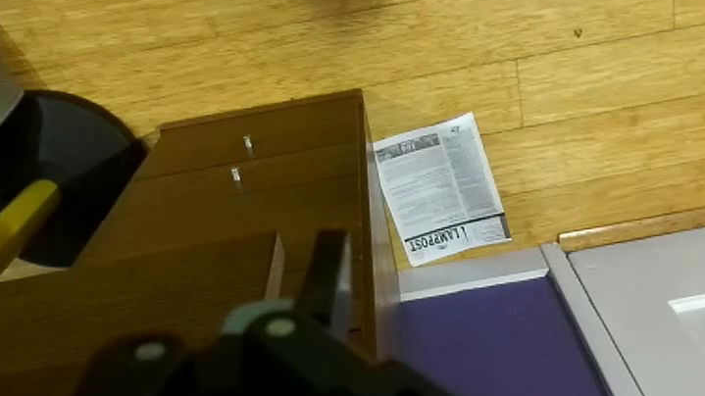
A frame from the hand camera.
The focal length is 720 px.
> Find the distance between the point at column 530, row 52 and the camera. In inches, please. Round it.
That's 51 in.
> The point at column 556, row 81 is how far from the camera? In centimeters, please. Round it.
The point at column 556, row 81 sits about 132 cm away.
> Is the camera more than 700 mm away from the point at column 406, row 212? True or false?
true
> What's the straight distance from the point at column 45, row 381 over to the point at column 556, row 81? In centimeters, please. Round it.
About 119 cm apart.
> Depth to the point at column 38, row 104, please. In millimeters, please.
I'd estimate 1292 mm.
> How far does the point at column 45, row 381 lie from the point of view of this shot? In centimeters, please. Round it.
27 cm from the camera.
